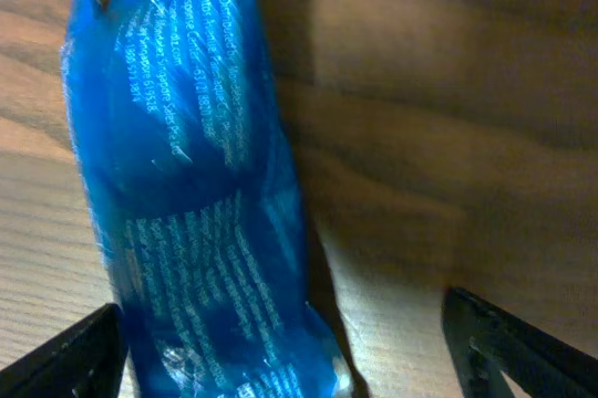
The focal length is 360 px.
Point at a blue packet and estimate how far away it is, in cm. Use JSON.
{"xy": [183, 150], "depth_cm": 7.8}
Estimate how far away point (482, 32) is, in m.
0.083
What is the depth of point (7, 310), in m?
0.122
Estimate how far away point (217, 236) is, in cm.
8.4
